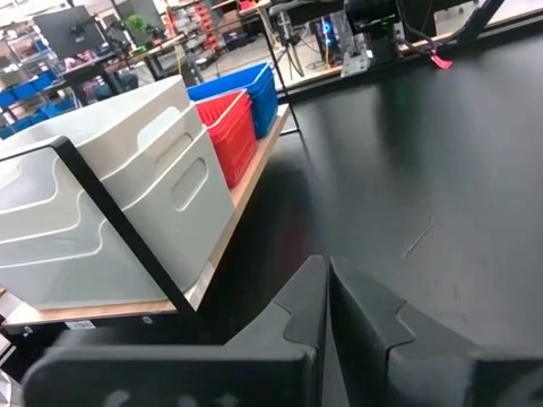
depth reading for the surface at [186, 119]: 29.7 cm.
the surface at [104, 176] camera distance: 22.2 cm.
more distant of the surface at [391, 320] / the surface at [333, 354]: The surface at [333, 354].
the surface at [417, 299] range from camera: 22.3 cm.
the surface at [114, 138] depth estimate: 22.6 cm.
